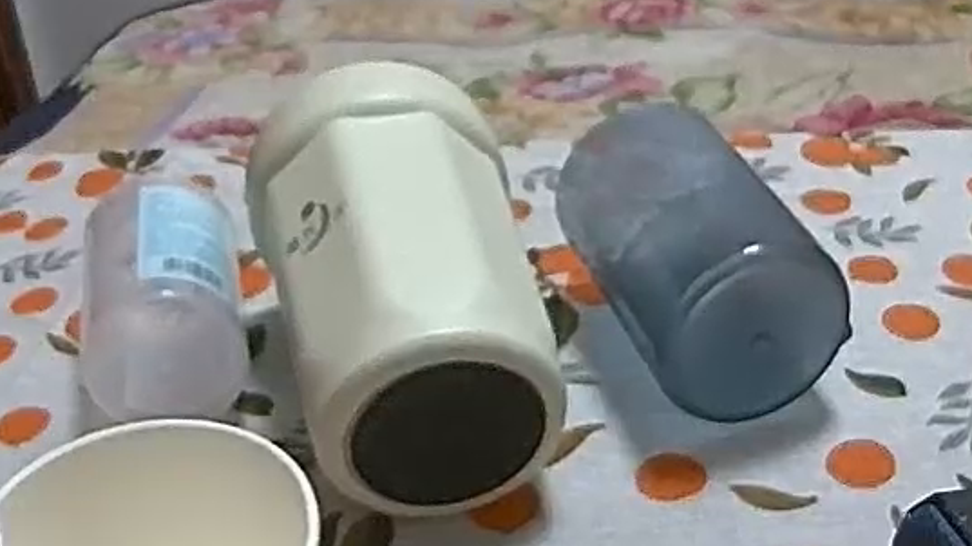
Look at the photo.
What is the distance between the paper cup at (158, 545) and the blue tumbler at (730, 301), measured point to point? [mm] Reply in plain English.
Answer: distance from the paper cup at (158, 545) to the blue tumbler at (730, 301) is roughly 167 mm
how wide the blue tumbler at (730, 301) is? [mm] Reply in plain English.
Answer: To grasp the blue tumbler at (730, 301), the gripper must open about 59 mm.
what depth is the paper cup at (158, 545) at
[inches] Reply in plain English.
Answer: Measured from the camera, the paper cup at (158, 545) is 9 in away.
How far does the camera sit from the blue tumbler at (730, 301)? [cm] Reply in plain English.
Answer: The depth of the blue tumbler at (730, 301) is 30 cm.
